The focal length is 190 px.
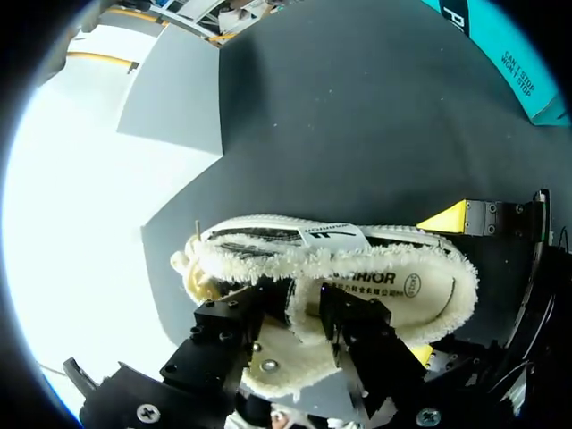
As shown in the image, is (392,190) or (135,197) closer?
(392,190)

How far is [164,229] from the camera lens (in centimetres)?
31.8

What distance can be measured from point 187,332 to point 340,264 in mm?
400

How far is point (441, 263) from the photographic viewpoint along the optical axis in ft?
0.274

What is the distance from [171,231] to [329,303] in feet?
1.057

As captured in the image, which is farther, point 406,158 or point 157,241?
point 157,241

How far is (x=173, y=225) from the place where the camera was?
11.59 inches

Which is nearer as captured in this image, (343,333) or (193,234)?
(343,333)

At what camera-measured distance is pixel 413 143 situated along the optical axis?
11.8cm

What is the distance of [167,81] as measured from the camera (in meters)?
0.149

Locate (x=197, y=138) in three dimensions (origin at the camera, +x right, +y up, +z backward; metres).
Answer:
(-0.109, 0.094, -0.188)

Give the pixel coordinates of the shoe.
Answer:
(269, 255)

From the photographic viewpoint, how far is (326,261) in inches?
3.35

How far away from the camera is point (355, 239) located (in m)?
0.101

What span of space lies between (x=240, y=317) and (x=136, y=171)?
0.216 m

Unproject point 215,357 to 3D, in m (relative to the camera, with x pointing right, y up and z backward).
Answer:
(-0.028, -0.052, -0.053)

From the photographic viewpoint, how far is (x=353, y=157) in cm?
14.4

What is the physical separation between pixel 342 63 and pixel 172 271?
0.422 metres
